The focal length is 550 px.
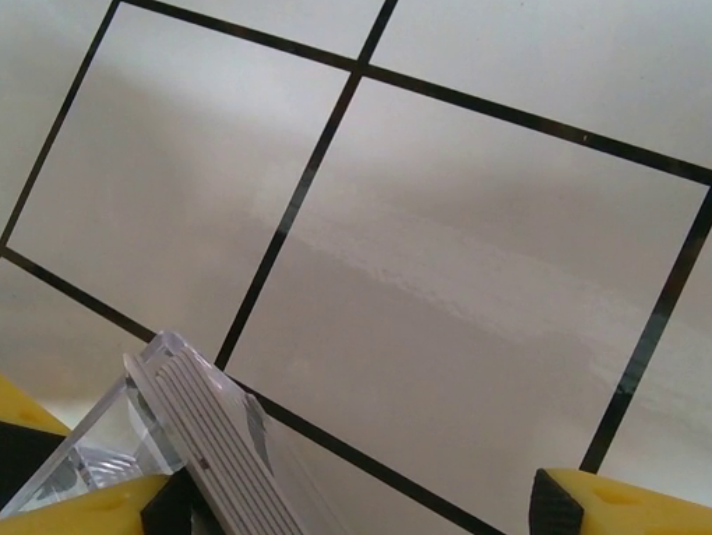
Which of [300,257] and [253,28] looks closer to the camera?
[300,257]

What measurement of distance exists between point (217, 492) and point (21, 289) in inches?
5.40

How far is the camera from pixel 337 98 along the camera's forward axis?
16.6 centimetres

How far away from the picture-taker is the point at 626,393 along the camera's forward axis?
5.09 inches

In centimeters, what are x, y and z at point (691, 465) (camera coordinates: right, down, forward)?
(7.6, 4.5, 12.2)

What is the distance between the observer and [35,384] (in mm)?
179

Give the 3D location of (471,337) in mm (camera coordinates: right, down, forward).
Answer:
(30, 18, 142)

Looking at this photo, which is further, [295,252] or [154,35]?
[154,35]

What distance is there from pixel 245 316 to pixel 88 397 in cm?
6.0

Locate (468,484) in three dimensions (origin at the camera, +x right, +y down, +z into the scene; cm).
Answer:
(2.8, 5.4, 13.5)

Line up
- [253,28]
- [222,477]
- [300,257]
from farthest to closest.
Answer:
[253,28]
[300,257]
[222,477]

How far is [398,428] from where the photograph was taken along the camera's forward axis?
0.468 ft

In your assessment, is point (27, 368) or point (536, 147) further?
point (27, 368)

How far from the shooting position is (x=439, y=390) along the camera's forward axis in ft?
0.464

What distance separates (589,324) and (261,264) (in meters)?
0.091

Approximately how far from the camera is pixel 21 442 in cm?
13.2

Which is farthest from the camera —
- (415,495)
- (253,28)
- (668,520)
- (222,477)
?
(253,28)

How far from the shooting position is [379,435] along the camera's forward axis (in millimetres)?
144

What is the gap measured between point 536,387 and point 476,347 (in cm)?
1.8

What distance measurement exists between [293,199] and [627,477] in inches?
4.46

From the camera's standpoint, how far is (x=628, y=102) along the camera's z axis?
0.142 metres

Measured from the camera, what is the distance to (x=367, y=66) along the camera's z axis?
0.166 meters

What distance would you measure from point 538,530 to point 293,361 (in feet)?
0.273
